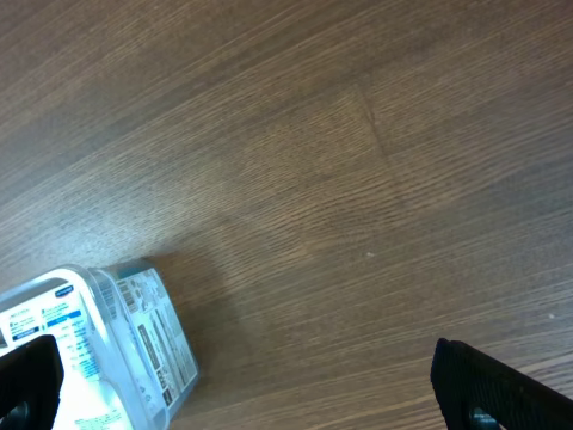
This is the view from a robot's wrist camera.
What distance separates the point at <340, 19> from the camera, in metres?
0.274 m.

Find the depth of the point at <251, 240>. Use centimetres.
29.4 cm.

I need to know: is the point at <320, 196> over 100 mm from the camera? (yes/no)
Yes.

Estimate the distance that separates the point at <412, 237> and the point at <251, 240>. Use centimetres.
11.5 cm.

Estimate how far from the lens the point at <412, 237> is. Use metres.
0.275 m.

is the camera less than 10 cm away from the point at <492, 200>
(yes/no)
No.

